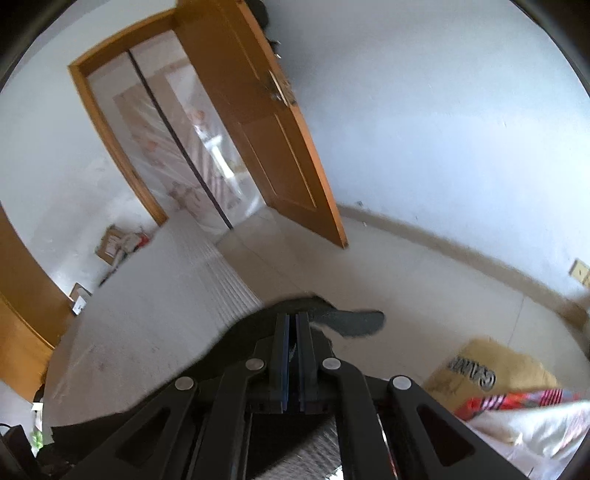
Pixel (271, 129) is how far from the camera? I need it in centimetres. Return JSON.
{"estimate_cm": 108}

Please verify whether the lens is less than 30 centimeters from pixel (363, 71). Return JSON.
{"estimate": false}

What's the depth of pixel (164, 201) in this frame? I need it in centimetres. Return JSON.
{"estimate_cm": 159}

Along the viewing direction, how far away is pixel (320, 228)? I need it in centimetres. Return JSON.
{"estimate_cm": 142}

